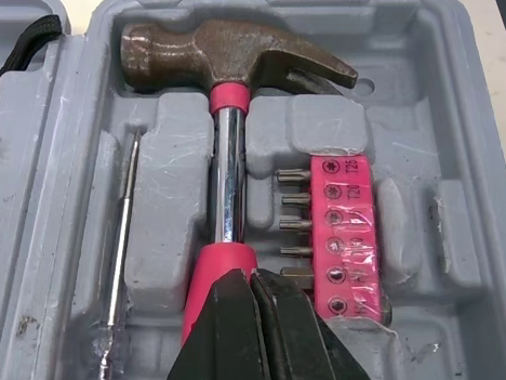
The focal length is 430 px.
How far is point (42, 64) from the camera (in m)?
0.137
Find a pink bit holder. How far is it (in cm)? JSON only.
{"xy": [340, 241], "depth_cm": 10.9}
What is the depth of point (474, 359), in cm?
10.5
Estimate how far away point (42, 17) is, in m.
0.132
